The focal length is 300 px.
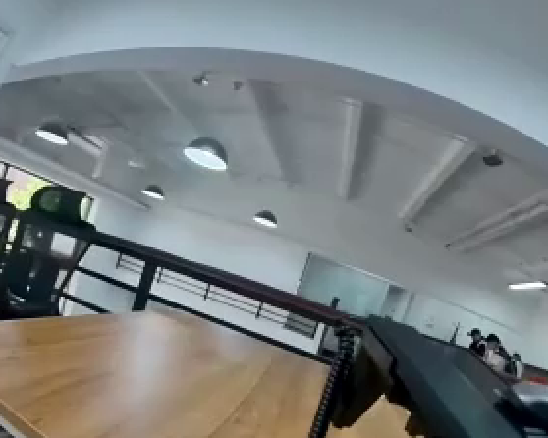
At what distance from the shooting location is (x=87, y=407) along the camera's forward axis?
329 millimetres

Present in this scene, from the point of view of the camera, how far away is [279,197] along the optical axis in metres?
7.094

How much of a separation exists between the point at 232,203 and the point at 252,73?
17.854ft

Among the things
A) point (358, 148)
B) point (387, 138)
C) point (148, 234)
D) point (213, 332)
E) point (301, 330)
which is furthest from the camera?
point (148, 234)

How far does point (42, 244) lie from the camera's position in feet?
4.414

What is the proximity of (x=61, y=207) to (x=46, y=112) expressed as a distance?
5.098 metres

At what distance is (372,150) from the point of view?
5.052m

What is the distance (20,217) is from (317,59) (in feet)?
5.799

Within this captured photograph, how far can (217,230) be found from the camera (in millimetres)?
7189

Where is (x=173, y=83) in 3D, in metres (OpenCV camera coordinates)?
(-1.501, -2.154, 4.613)

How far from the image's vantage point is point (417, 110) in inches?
63.46

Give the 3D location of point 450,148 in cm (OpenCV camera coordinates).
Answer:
(246.0, -112.9, 403.6)

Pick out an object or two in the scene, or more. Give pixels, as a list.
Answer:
- coiled cord (325, 399)

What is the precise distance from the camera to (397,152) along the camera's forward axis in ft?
15.680

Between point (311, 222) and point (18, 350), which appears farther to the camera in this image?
point (311, 222)

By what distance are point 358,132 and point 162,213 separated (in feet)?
16.695

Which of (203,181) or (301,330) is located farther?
(203,181)

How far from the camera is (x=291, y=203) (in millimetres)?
7026
